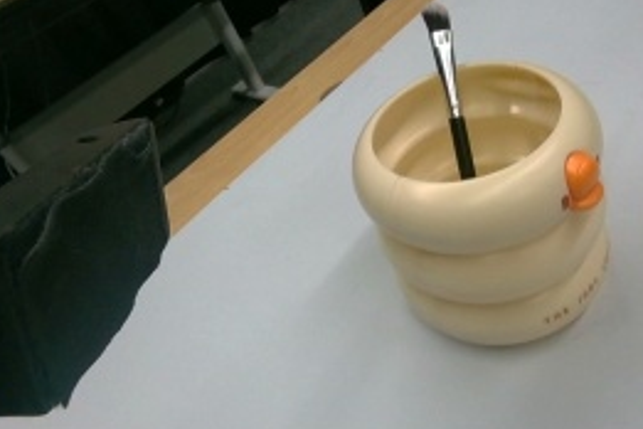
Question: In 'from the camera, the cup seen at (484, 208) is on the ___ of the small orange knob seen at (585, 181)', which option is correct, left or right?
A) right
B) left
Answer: B) left

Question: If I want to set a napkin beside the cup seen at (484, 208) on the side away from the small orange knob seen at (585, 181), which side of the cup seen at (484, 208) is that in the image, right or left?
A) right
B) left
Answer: B) left

